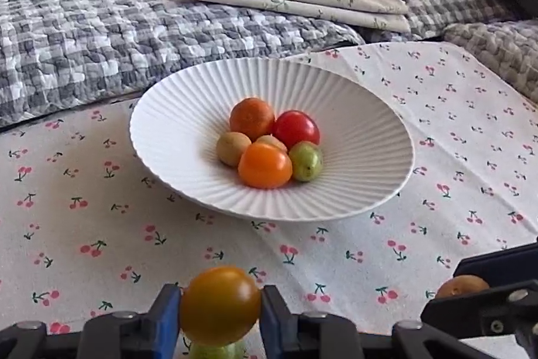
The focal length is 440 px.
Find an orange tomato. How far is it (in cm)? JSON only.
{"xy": [263, 167], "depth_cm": 30.0}
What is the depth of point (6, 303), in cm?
24.7
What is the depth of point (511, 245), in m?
0.281
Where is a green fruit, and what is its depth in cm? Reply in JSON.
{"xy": [306, 156], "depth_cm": 31.1}
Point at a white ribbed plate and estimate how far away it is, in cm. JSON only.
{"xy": [179, 119], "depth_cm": 34.9}
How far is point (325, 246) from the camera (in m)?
0.291
